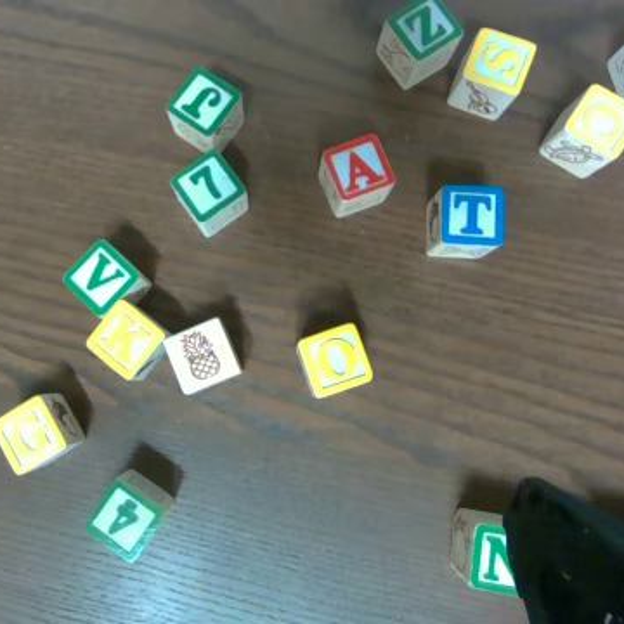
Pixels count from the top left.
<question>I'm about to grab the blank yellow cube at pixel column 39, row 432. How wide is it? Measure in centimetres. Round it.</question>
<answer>4 centimetres</answer>
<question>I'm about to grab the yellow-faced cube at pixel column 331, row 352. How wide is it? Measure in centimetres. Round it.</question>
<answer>3 centimetres</answer>
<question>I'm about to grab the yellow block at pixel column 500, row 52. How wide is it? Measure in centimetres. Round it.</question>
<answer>3 centimetres</answer>
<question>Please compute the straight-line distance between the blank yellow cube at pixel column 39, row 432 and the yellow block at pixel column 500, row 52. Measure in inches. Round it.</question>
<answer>12 inches</answer>
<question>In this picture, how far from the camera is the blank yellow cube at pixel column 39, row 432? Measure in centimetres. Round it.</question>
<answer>28 centimetres</answer>
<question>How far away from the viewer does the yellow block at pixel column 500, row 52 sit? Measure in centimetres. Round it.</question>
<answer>29 centimetres</answer>
